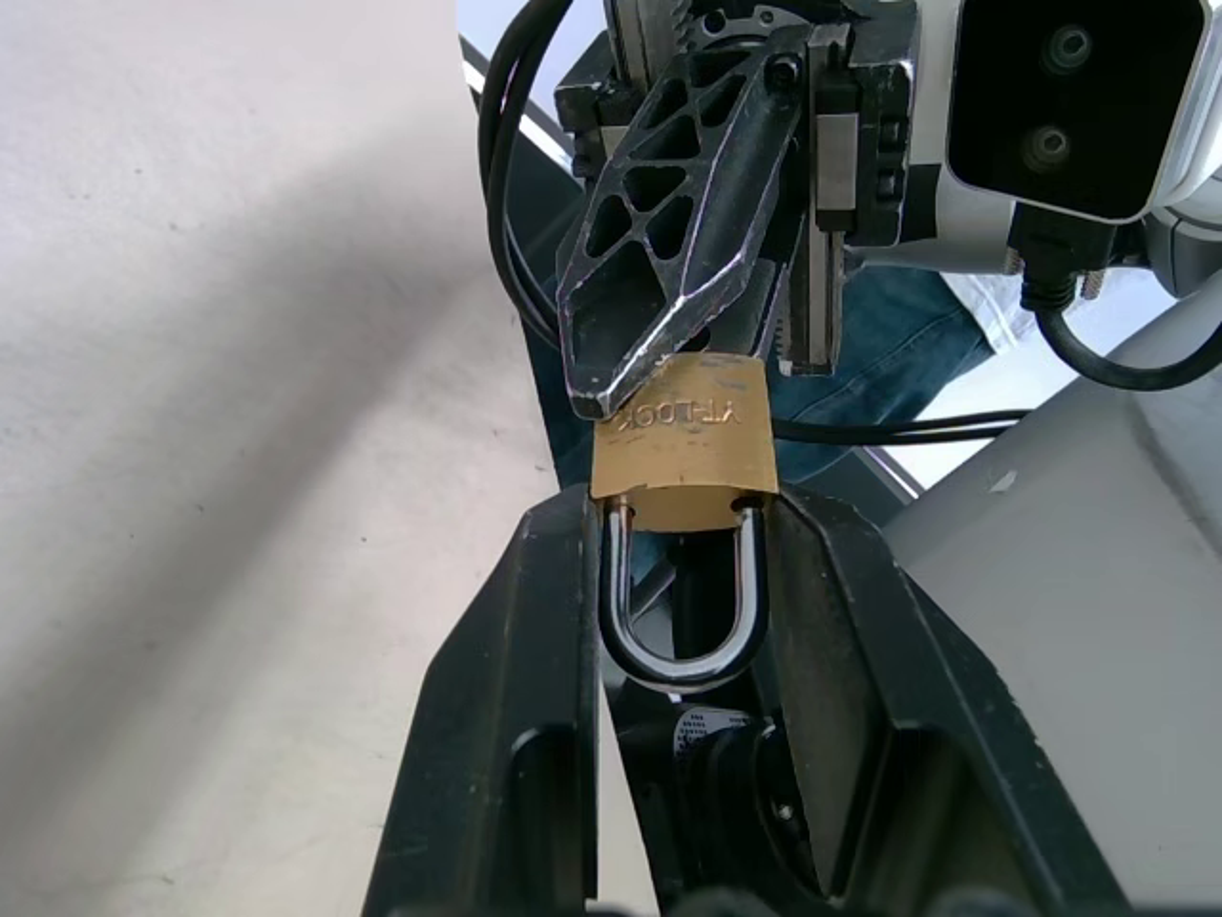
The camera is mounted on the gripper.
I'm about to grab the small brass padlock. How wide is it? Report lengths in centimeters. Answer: 2.3 cm, roughly.
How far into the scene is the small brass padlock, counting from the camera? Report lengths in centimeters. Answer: Its depth is about 9.5 cm.
